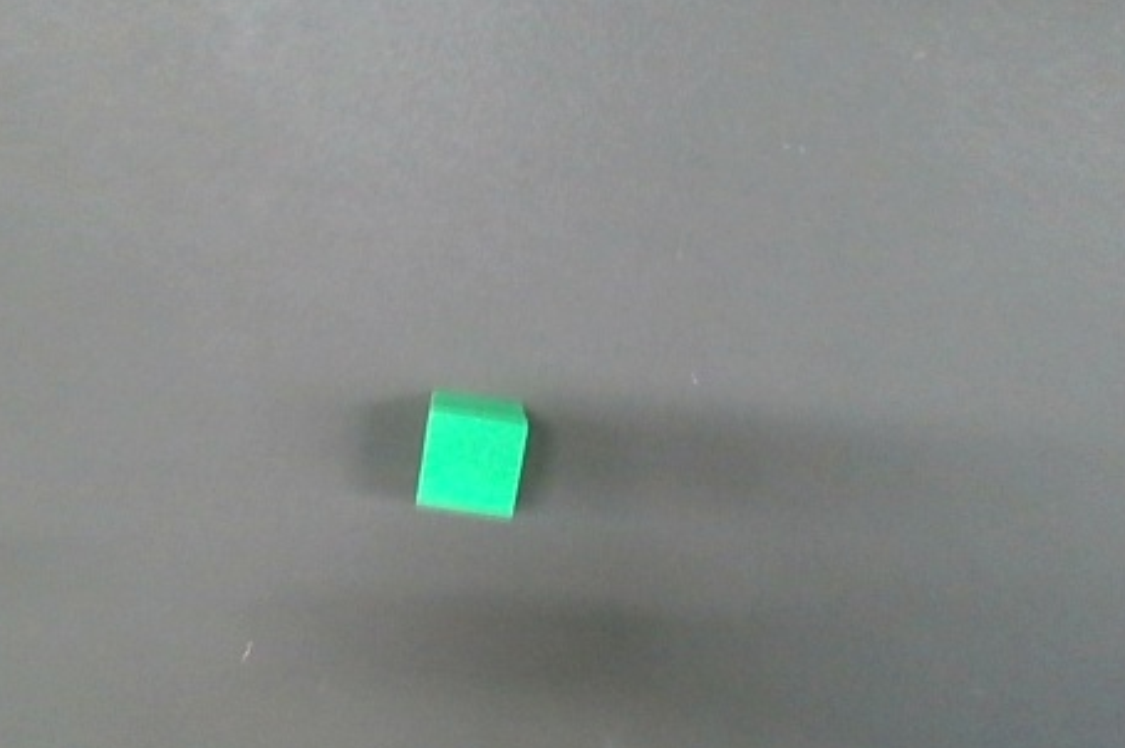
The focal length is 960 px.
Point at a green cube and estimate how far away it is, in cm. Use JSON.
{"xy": [474, 456], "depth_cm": 34.0}
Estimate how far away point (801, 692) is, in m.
0.398
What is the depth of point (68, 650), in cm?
38.9
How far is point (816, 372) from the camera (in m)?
0.364
